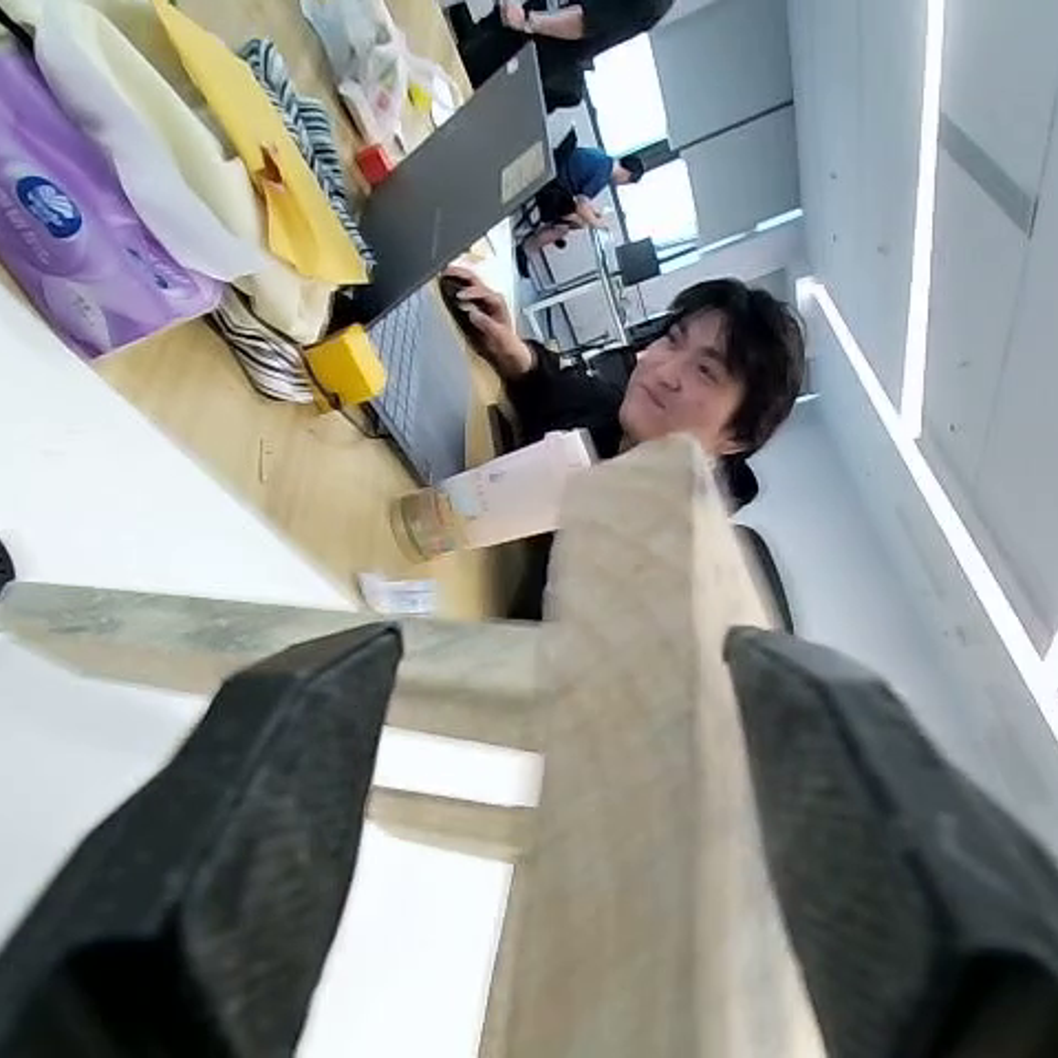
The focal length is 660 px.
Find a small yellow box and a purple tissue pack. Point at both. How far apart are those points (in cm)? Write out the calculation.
Small yellow box: pixel (344, 364), depth: about 49.7 cm
Purple tissue pack: pixel (29, 210), depth: about 28.1 cm
Gap across the image: about 6.9 cm
Depth gap = 49.7 - 28.1 = 21.6 cm
Straight-line distance = sqrt(gap across the image^2 + depth gap^2) = sqrt(6.9^2 + 21.6^2) = 22.7 cm
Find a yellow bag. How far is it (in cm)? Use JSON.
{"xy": [263, 131], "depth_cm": 41.3}
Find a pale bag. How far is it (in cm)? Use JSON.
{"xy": [150, 131], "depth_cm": 30.2}
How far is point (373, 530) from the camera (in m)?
0.547
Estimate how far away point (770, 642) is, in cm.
8.6
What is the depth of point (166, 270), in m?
0.324
